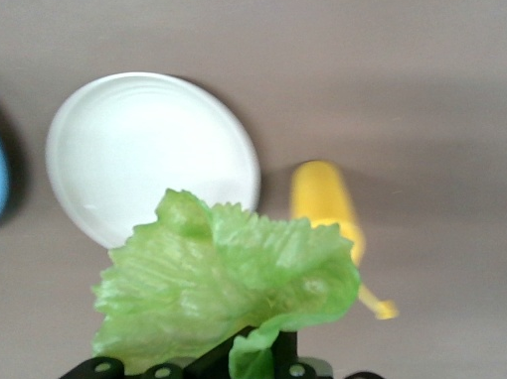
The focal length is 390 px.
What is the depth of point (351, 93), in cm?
36.2
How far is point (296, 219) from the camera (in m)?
0.15
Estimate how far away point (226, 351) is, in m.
0.13
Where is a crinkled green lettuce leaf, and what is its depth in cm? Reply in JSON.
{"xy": [204, 273], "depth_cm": 14.6}
